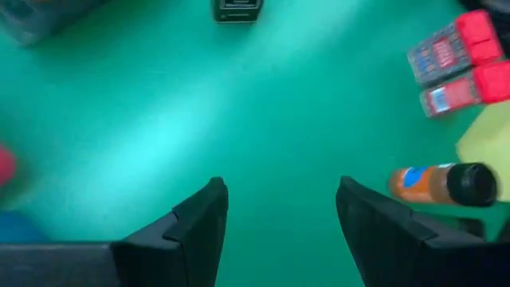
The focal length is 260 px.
- measured fingertip distance to the dark-capped orange jar @ (442,183) (m): 0.242
